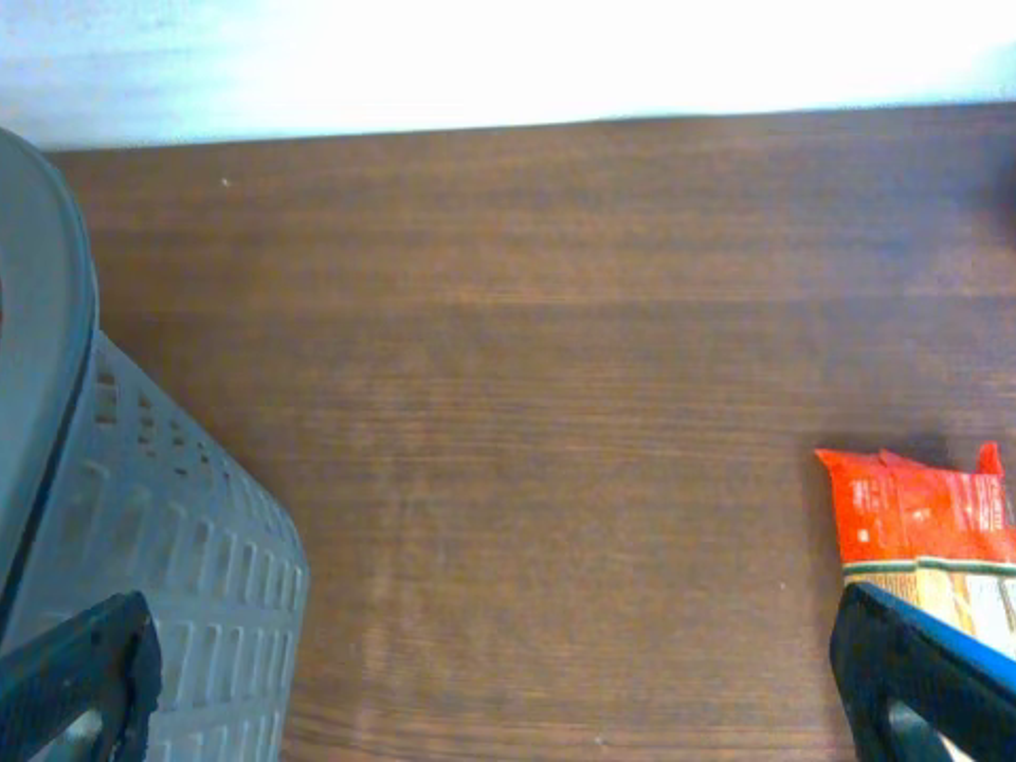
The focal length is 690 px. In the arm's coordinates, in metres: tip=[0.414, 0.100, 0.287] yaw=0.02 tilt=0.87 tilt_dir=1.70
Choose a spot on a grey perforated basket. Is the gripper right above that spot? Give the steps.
Grey perforated basket: pixel (34, 494)
Where the gripper would land: (569, 667)
Gap right in the image ≈ -0.098 m
Gap up in the image ≈ 0.027 m
Image right, in the arm's axes = (cos(yaw), sin(yaw)) = (cos(0.02), sin(0.02)) = (1.000, 0.020)
Image up, in the arm's axes = (-sin(yaw), cos(yaw)) = (-0.020, 1.000)
Move = gap right * image right + gap up * image up = -0.098 * (1.000, 0.020) + 0.027 * (-0.020, 1.000) = (-0.099, 0.025) m
Goal = tip + move = (0.414, 0.100) + (-0.099, 0.025) = (0.315, 0.125) m
Distance to move = sqrt((-0.099)^2 + 0.025^2) = 0.102 m
Lined up (within 0.02 m)? 0.102 >= 0.02, so no
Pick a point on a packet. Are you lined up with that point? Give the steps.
Packet: pixel (928, 532)
Where the gripper would land: (569, 667)
Gap right in the image ≈ 0.185 m
Gap up in the image ≈ 0.062 m
Image right, in the arm's axes = (cos(yaw), sin(yaw)) = (cos(0.02), sin(0.02)) = (1.000, 0.020)
Image up, in the arm's axes = (-sin(yaw), cos(yaw)) = (-0.020, 1.000)
Move = gap right * image right + gap up * image up = 0.185 * (1.000, 0.020) + 0.062 * (-0.020, 1.000) = (0.184, 0.066) m
Goal = tip + move = (0.414, 0.100) + (0.184, 0.066) = (0.598, 0.166) m
Distance to move = sqrt(0.184^2 + 0.066^2) = 0.195 m
Lined up (within 0.02 m)? 0.195 >= 0.02, so no
